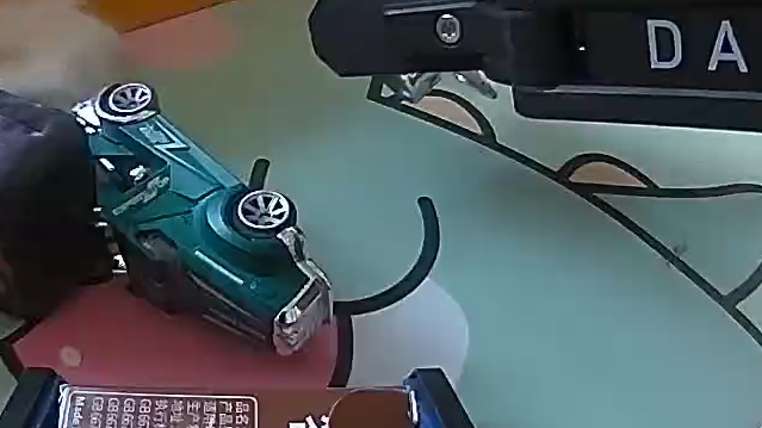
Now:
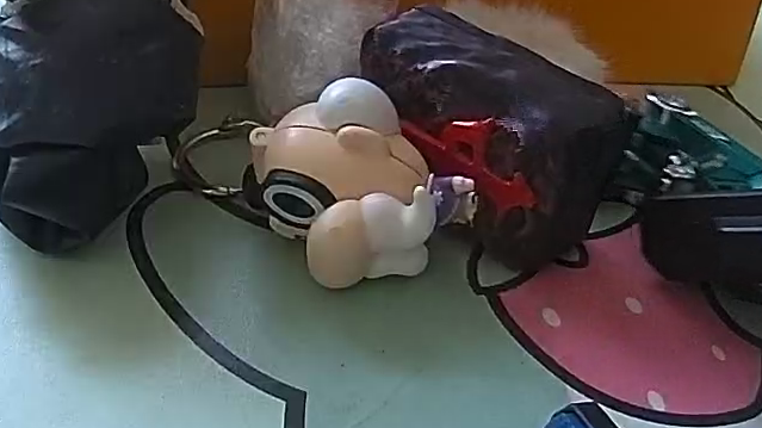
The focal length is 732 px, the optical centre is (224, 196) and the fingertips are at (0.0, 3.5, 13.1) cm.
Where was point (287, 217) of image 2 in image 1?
out of view
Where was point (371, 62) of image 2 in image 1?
out of view
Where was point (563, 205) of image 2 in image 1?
[19, 259]
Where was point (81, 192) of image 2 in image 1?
out of view
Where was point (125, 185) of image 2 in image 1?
out of view
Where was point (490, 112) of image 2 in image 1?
out of view
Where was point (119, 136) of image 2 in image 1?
out of view
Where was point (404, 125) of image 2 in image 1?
out of view
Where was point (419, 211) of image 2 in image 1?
out of view
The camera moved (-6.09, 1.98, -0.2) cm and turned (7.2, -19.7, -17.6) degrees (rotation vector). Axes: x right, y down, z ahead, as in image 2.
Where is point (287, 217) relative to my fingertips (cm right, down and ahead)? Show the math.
Match in image 1: out of view, so can't triangulate
Depth ~ 14.0 cm
Right of the camera = (x - centre x) * depth / focal length = (287 - 224) * 14.0 / 732 = 1.2 cm
Down from the camera = (y - centre y) * depth / focal length = (217 - 196) * 14.0 / 732 = 0.4 cm
Offset = (right, down, depth) - fingertips = (1.2, 0.4, 14.0) - (0.0, 3.5, 13.1) = (1.2, -3.1, 0.9) cm
Between the fingers? no
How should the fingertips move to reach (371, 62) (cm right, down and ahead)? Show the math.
Match in image 1: out of view, so can't triangulate
Depth ~ 15.6 cm
Right of the camera = (x - centre x) * depth / focal length = (371 - 224) * 15.6 / 732 = 3.1 cm
Down from the camera = (y - centre y) * depth / focal length = (62 - 196) * 15.6 / 732 = -2.9 cm
Offset = (right, down, depth) - fingertips = (3.1, -2.9, 15.6) - (0.0, 3.5, 13.1) = (3.1, -6.4, 2.5) cm
Between the fingers? no
